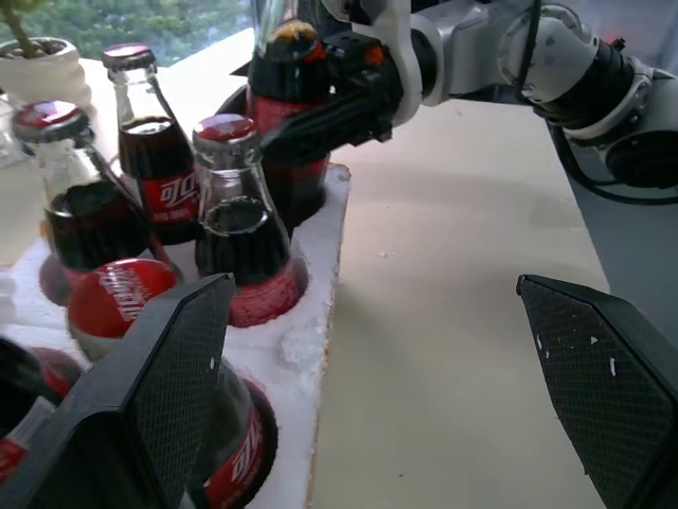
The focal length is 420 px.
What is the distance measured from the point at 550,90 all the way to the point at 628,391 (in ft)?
0.908

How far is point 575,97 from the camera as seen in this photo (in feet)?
0.933

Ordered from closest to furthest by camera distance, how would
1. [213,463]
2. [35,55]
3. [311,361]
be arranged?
1. [213,463]
2. [311,361]
3. [35,55]

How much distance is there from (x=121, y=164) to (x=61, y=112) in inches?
3.42

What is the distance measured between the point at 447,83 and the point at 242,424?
0.237 meters

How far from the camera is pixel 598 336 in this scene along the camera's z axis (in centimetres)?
7.2

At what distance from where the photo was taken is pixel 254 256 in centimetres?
19.1

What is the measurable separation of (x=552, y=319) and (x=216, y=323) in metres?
0.073

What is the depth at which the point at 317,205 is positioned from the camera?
258 mm

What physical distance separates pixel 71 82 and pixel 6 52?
0.072 metres

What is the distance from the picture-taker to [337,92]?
0.771 ft

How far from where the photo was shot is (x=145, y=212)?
0.262 m

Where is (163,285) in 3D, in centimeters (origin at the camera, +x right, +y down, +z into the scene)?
(-4.5, 0.7, 10.6)

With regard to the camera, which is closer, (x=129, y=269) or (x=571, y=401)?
(x=571, y=401)

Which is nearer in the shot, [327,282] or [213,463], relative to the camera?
[213,463]

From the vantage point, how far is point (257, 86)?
222mm

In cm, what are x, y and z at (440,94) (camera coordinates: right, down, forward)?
(6.7, -10.8, 27.5)

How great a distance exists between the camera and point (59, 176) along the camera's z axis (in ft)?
0.568

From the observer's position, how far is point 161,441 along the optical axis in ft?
0.209

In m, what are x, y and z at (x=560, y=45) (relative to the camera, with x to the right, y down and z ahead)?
(0.142, -0.136, 0.263)

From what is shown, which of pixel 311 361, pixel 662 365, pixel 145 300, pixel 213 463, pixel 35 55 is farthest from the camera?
pixel 35 55

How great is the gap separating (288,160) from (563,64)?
19.5 centimetres
